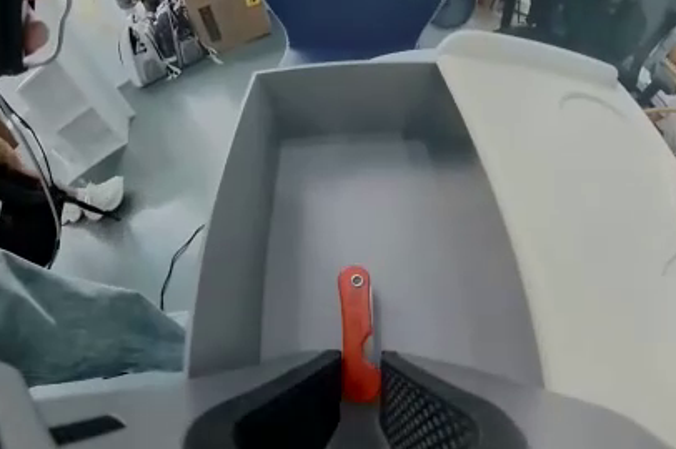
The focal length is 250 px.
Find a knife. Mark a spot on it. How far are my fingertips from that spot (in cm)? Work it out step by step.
Where the fingertips would meet: pixel (351, 350), depth ≈ 10.7 cm
Knife: pixel (357, 328), depth ≈ 9.5 cm
Forward = object depth - fingertip depth = 9.5 - 10.7 = -1.2 cm
Right of the fingertips ≈ 0.3 cm
Down from the fingertips ≈ -1.5 cm
Straight-line distance = sqrt(forward^2 + right^2 + down^2) = sqrt((-1.2)^2 + 0.3^2 + (-1.5)^2) = 1.9 cm
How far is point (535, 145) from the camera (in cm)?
9.1
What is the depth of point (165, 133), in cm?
112.2
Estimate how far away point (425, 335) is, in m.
0.118
